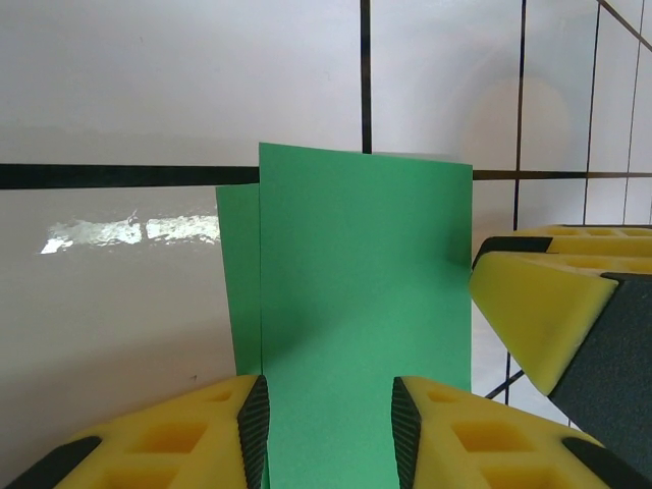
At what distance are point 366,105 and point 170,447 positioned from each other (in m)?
0.095

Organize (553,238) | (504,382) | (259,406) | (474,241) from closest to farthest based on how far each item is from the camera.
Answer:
(259,406) < (553,238) < (474,241) < (504,382)

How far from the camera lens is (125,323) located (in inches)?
2.98

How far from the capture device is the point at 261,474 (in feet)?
0.305

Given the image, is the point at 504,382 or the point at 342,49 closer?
the point at 342,49

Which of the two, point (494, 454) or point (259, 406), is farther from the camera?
point (259, 406)

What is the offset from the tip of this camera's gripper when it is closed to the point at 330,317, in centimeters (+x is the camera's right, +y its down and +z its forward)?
(0.0, -1.5, 1.7)

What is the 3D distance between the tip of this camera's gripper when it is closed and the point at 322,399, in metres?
0.020

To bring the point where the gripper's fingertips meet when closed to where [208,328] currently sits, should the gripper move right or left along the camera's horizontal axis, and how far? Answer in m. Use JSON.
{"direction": "left", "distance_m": 0.026}

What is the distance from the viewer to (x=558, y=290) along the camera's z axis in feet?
0.338

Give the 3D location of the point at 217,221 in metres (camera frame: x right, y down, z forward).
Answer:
(-0.023, -0.005, 0.086)

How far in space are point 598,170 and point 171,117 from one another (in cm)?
27.9

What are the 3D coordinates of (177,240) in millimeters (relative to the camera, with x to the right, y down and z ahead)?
(-29, -1, 81)

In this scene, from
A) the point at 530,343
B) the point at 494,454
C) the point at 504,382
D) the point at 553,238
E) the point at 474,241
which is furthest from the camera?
the point at 504,382

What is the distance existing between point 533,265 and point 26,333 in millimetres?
116

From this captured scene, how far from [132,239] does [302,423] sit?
66 mm

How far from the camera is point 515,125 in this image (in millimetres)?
175

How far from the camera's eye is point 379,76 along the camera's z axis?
115 mm

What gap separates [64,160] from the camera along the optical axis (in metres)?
0.067

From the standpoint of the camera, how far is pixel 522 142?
181 millimetres

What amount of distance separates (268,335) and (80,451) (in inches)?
1.78

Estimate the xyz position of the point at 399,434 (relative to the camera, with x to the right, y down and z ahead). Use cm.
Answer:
(1.7, 4.2, 8.9)

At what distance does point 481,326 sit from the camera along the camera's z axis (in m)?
0.171

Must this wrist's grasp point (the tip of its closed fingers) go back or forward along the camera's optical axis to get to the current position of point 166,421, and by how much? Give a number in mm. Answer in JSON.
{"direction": "back", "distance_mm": 23}

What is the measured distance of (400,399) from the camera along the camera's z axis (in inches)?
3.41

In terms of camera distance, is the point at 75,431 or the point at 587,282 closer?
the point at 75,431

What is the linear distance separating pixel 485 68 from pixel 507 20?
0.028m
